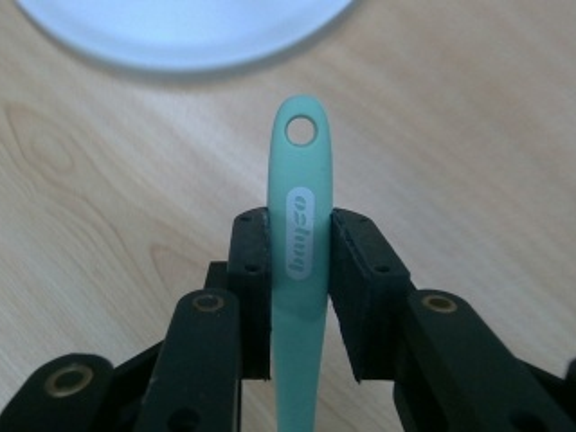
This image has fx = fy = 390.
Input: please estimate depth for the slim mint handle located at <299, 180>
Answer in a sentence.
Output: The z-distance from the camera to the slim mint handle located at <299, 180> is 92 mm.
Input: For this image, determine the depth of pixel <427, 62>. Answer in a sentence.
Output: The photo places pixel <427, 62> at a depth of 191 mm.
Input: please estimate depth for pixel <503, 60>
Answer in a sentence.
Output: The camera is separated from pixel <503, 60> by 193 mm.
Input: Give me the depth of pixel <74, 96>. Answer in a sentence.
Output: Pixel <74, 96> lies at roughly 181 mm from the camera.
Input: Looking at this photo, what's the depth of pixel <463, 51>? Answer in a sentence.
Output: Relative to the camera, pixel <463, 51> sits at a depth of 193 mm.
